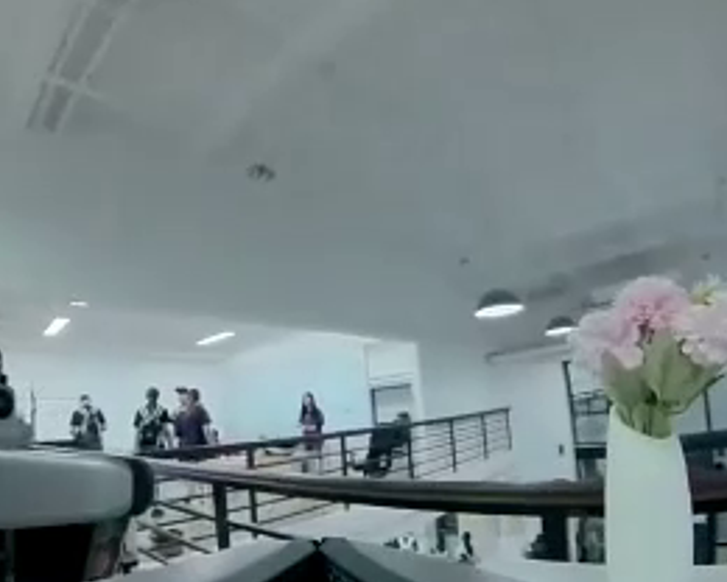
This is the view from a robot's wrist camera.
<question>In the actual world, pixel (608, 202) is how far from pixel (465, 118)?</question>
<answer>Going straight from pixel (608, 202) to pixel (465, 118) covers 2.51 m.</answer>
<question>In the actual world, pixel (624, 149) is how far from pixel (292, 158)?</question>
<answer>Going straight from pixel (624, 149) to pixel (292, 158) covers 3.29 m.</answer>
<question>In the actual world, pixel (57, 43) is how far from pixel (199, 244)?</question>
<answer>Going straight from pixel (57, 43) to pixel (199, 244) covers 1.87 m.</answer>
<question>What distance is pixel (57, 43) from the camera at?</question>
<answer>The camera is separated from pixel (57, 43) by 1.92 m.</answer>
